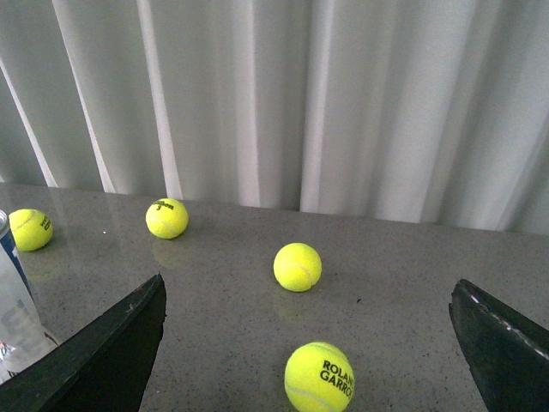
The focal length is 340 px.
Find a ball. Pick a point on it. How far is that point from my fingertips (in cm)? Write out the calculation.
Where the fingertips would meet: pixel (301, 287), depth ≈ 10.0 cm
Ball: pixel (318, 376), depth ≈ 30.0 cm
Forward = object depth - fingertip depth = 30.0 - 10.0 = 20.0 cm
Right of the fingertips ≈ 3.1 cm
Down from the fingertips ≈ 12.4 cm
Total distance = √(forward² + right² + down²) = √(20.0² + 3.1² + 12.4²) = 23.7 cm
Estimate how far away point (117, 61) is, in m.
0.59
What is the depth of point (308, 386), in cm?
29.7
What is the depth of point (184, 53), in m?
0.56
